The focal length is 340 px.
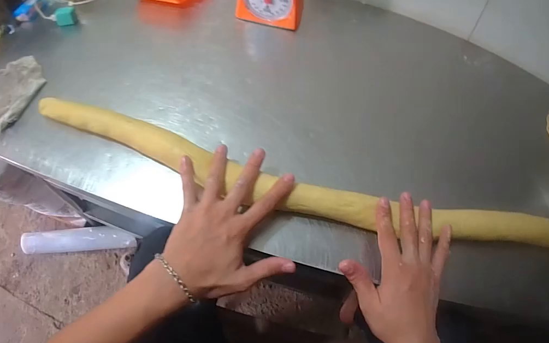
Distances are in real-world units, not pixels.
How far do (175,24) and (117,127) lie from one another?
0.308m

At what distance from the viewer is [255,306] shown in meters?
1.074

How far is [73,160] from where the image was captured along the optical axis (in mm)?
451

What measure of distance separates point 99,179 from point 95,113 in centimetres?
10.0

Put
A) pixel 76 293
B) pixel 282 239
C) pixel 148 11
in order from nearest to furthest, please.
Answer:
1. pixel 282 239
2. pixel 148 11
3. pixel 76 293

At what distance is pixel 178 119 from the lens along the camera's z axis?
492mm

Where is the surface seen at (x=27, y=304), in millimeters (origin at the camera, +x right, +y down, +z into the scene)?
(-937, 512, 958)

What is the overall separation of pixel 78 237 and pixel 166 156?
2.953 ft

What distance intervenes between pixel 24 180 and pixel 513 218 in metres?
1.103

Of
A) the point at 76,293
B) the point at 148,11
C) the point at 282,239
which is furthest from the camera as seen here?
the point at 76,293

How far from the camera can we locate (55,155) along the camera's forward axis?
454mm

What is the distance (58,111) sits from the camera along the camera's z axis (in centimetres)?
45.0

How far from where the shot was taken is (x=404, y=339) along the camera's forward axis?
324 millimetres

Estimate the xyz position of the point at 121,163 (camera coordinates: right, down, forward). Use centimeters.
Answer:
(-22.0, -1.2, 45.1)

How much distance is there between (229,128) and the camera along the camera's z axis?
0.487 metres

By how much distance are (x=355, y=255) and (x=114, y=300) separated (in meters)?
0.298

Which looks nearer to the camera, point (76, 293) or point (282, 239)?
point (282, 239)

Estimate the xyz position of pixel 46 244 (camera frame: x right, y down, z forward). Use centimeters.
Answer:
(-85.5, 27.6, 103.5)

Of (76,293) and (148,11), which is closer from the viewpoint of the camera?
(148,11)

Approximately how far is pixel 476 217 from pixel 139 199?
47.9 cm

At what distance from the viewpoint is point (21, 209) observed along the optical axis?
1152mm

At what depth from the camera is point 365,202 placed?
1.370 ft
